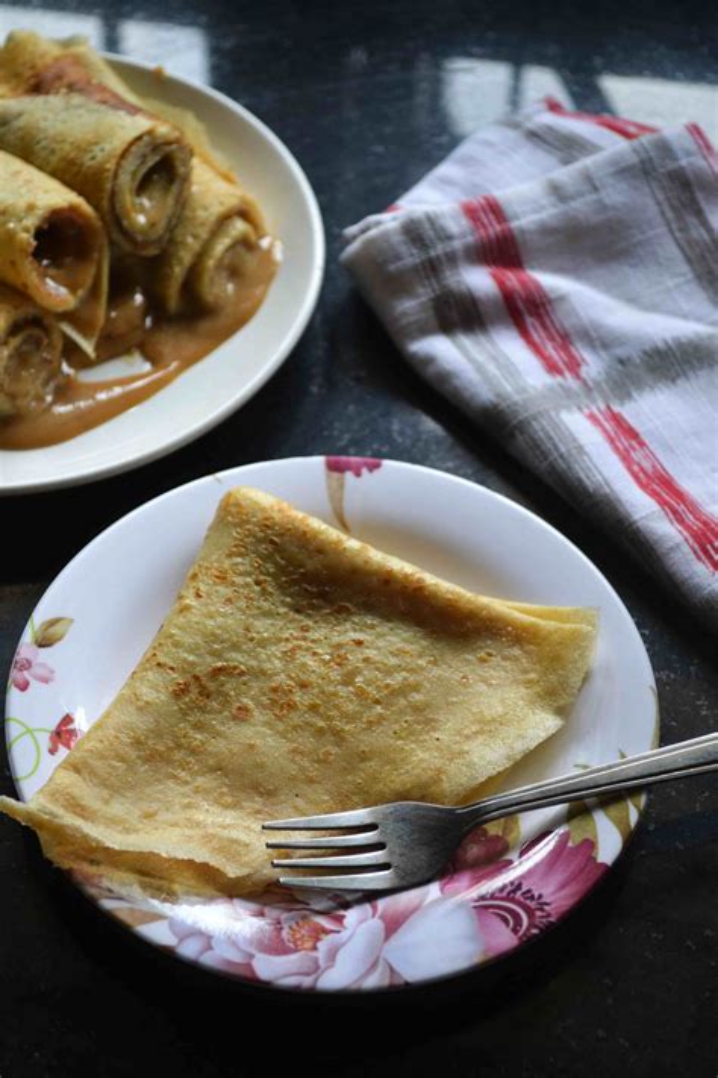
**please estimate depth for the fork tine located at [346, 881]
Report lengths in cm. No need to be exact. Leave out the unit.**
54

